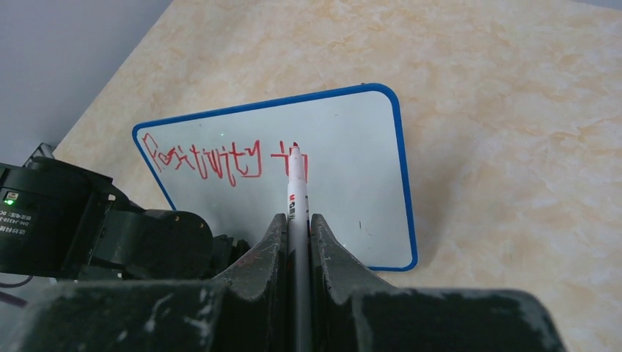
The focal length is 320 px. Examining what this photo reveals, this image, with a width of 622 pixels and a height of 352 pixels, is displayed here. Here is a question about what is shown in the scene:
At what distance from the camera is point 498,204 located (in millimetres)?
358

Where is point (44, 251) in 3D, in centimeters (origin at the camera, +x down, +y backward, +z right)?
(5.3, -22.5, -19.2)

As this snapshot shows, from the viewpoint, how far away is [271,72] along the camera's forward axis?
569mm

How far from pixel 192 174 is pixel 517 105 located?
400 mm

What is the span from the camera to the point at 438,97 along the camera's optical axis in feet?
1.41

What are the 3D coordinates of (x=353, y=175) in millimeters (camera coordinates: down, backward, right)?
(-3, -305, 41)

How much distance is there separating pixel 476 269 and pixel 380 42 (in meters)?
0.36

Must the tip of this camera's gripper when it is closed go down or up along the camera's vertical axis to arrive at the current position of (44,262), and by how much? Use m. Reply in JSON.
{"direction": "down", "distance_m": 0.040}

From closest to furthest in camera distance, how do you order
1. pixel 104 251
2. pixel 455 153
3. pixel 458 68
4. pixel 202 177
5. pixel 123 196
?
pixel 104 251
pixel 123 196
pixel 202 177
pixel 455 153
pixel 458 68

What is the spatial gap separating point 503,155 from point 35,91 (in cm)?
96.2

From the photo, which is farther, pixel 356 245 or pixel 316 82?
pixel 316 82

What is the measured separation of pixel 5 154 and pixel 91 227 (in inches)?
30.35

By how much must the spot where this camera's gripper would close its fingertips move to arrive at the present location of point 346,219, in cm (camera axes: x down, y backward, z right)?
(2.3, -18.5, 4.1)

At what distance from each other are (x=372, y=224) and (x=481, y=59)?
0.28m

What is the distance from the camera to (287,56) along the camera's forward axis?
0.57 m

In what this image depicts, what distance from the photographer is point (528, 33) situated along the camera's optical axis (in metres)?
0.41

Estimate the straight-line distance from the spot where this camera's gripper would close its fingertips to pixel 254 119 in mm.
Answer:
181

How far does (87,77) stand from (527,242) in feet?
3.20

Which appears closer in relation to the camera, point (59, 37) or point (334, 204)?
point (334, 204)

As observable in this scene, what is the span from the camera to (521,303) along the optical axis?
3.4 centimetres

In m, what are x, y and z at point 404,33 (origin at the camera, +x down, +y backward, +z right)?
(-0.224, -0.487, 0.144)

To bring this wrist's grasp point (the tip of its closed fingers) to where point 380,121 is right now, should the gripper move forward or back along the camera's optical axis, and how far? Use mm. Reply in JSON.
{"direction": "forward", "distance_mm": 119}

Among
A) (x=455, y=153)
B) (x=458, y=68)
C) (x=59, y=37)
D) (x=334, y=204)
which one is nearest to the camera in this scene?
(x=334, y=204)

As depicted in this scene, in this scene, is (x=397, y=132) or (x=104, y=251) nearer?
(x=104, y=251)

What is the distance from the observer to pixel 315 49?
0.55m

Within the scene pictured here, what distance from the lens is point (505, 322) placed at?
1.24 inches

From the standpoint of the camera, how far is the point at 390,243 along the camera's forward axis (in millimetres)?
334
